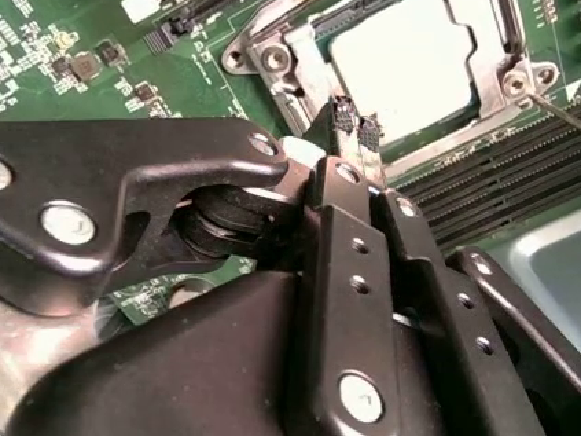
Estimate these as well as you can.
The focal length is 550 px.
required jaw opening for the cpu - 0.041m
the cpu depth - 0.174m
